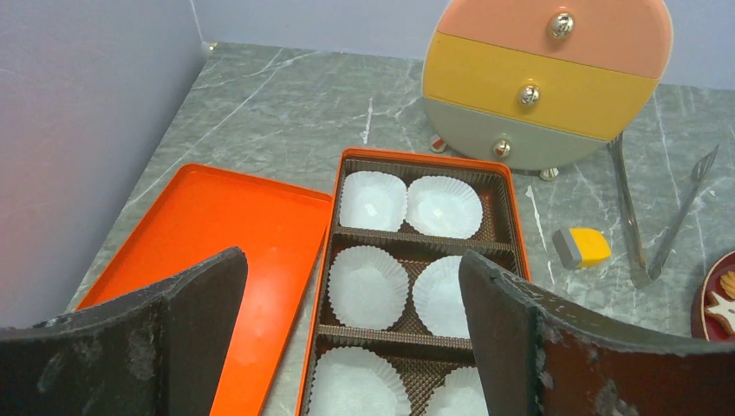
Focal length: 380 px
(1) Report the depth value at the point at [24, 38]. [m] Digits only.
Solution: 0.325
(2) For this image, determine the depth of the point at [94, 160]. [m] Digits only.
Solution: 0.419
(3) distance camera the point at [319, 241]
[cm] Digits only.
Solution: 43.0
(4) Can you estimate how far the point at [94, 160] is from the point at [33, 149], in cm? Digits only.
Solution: 7.7
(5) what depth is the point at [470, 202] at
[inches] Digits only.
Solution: 17.9
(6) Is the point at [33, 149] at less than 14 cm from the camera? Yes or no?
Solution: no
